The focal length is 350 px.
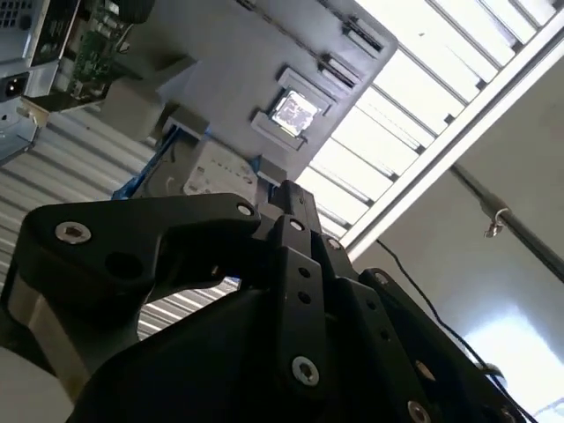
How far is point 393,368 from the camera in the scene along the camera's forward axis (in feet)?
0.232

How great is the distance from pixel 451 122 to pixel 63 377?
376mm

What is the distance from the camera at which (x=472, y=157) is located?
120.7cm

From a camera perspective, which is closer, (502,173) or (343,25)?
(343,25)

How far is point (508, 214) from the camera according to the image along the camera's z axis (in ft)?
1.589

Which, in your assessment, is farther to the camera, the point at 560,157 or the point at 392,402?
the point at 560,157

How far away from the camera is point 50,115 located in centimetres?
22.4

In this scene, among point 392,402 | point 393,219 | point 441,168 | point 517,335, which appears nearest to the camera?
point 392,402

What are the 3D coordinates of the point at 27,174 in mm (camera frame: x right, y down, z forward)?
(-279, -41, 379)

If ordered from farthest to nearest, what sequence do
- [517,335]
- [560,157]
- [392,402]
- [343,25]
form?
[517,335]
[560,157]
[343,25]
[392,402]

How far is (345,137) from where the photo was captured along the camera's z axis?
1.177 ft

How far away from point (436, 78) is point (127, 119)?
27.8cm

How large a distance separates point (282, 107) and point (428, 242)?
1.249 metres

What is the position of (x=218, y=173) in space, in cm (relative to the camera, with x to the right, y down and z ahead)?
(-5.5, -3.3, 30.5)

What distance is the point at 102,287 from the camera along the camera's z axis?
0.210ft

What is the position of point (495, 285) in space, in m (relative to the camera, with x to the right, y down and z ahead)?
(0.940, 0.330, 1.515)

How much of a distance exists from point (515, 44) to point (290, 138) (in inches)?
8.65

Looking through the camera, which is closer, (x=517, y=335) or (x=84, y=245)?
(x=84, y=245)

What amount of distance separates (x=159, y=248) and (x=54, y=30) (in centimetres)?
29.1

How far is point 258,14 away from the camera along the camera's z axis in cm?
29.2

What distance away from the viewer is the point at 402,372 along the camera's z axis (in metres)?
0.071

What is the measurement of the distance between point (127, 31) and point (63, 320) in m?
0.268

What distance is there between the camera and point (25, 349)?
0.075m
